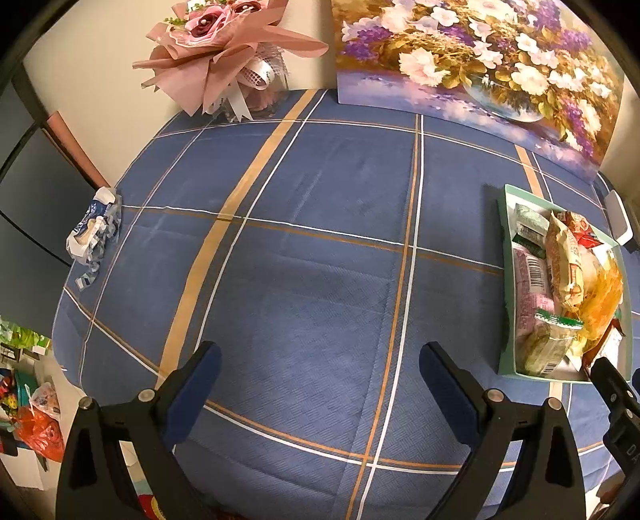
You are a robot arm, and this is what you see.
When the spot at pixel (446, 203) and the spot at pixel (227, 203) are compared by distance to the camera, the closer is the spot at pixel (446, 203).
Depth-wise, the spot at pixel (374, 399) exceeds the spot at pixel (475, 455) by 150 millimetres.
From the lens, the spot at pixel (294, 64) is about 381 millimetres away.
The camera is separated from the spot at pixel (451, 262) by 233 millimetres.
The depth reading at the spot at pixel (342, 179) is 298 millimetres.
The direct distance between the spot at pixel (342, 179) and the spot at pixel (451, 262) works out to 167 millimetres.
